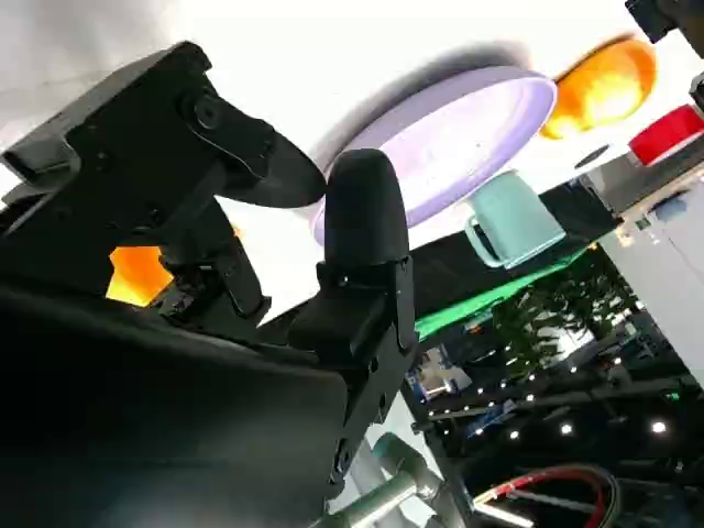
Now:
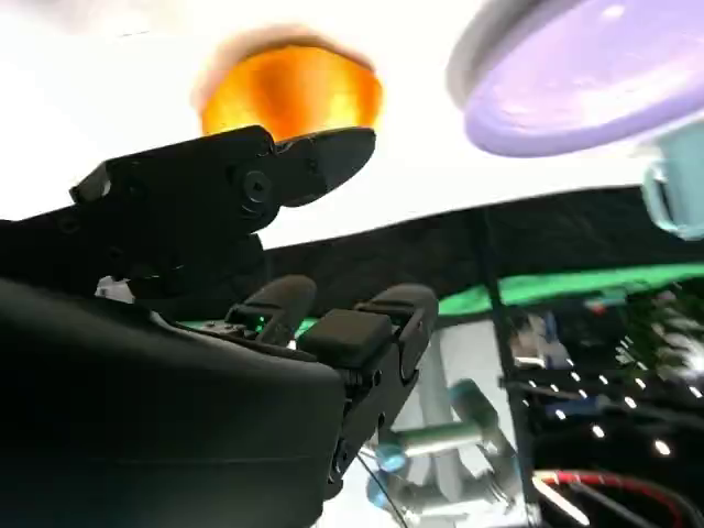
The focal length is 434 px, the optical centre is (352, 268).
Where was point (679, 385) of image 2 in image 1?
[561, 369]
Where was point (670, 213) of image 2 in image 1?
[494, 253]
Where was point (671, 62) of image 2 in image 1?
[451, 155]
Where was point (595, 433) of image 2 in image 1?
[511, 438]
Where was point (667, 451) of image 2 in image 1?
[569, 431]
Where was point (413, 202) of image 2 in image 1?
[288, 294]
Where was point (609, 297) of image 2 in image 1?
[481, 317]
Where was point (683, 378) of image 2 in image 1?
[562, 362]
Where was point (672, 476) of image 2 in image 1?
[582, 452]
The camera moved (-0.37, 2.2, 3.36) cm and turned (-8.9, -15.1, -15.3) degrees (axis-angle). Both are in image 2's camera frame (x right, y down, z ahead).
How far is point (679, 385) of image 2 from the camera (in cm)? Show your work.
Same point in image 1: (561, 369)
Lens distortion: small
Corrected for the turn = (561, 369) rotated by (8.9, 15.1, 15.3) degrees = (681, 386)
Shift in x = 681 - 679 = 2 px, too small to triangulate
Depth ~ 356.3 cm
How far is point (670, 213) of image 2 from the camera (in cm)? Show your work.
Same point in image 1: (494, 253)
Lens distortion: small
Corrected for the turn = (494, 253) rotated by (8.9, 15.1, 15.3) degrees = (646, 239)
Shift in y = 239 - 213 = 26 px
Pixels from centre = 239 - 268 = -29 px
Depth = (focal length * move down - pixels from centre * move ahead) / shift = (434 * 2.2 - (-29) * 3.36) / 26 = (954.8 - (-97.44)) / 26 = 1052.24 / 26 = 40.5 cm
